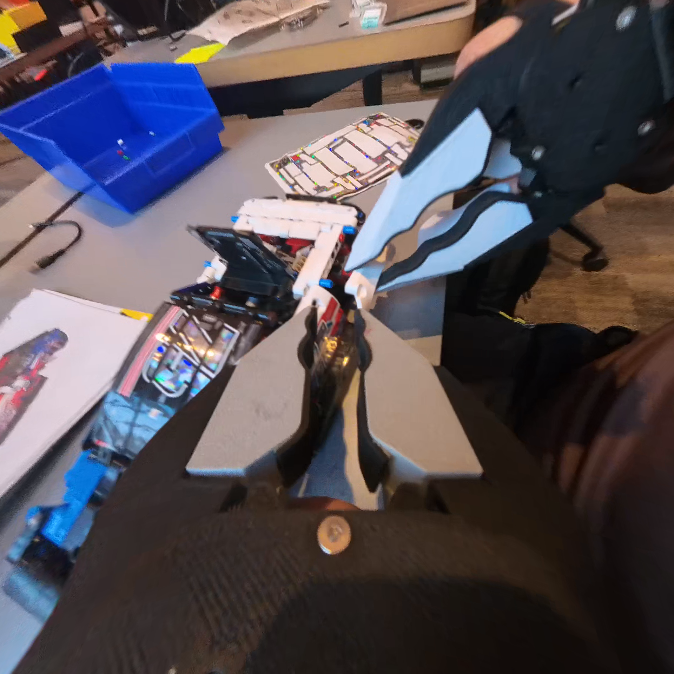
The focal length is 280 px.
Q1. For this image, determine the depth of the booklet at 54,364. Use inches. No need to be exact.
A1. 11 in.

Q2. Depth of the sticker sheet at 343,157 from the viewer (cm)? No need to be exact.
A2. 38 cm.

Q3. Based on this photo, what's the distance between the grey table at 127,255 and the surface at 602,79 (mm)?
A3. 437 mm.

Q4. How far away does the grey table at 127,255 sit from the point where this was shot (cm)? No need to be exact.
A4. 35 cm.

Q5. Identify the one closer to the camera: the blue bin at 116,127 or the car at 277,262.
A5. The car.

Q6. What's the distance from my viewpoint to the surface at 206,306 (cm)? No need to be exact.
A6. 17 cm.

